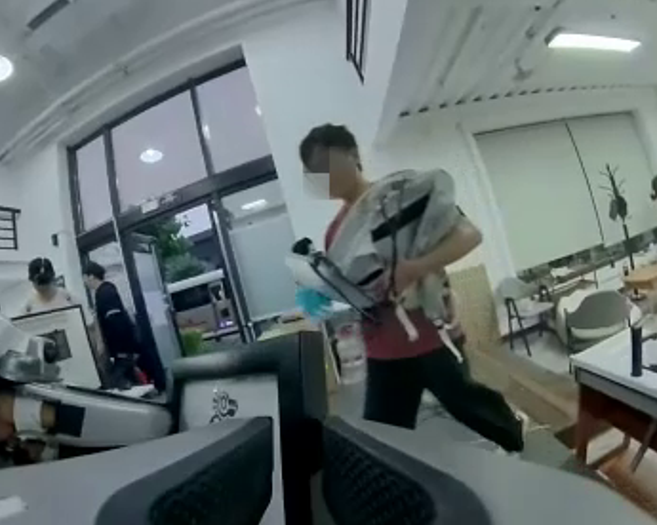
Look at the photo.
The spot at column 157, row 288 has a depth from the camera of 406.9 centimetres.
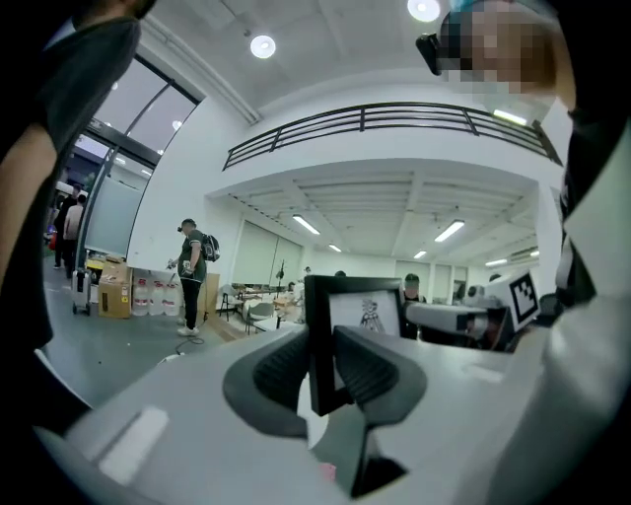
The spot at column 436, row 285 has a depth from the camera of 474.9 centimetres.
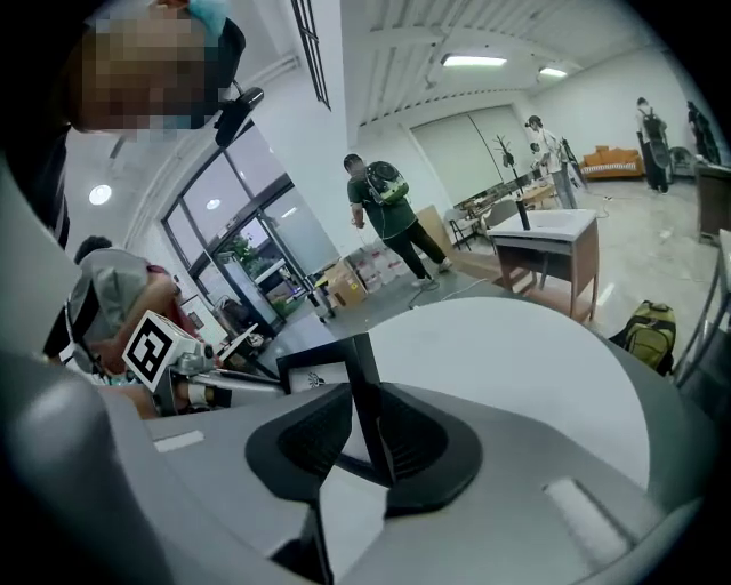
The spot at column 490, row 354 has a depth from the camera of 19.8 centimetres.
